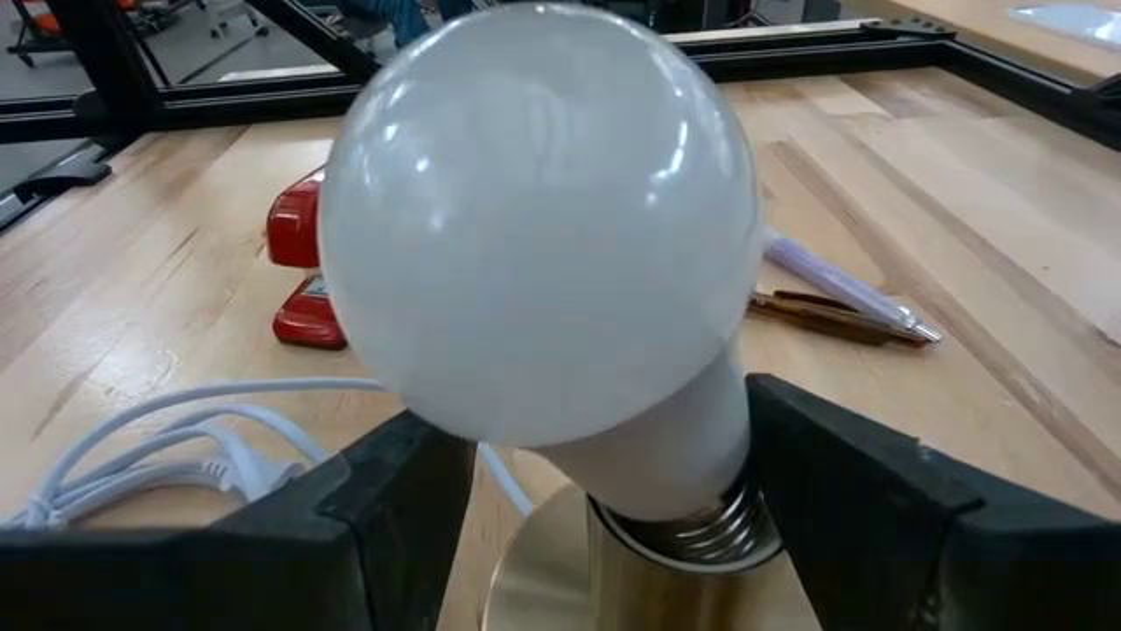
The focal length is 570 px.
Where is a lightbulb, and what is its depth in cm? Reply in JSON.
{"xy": [545, 246], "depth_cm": 5.6}
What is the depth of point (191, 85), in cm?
54.9
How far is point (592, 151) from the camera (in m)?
0.057
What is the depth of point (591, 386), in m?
0.059
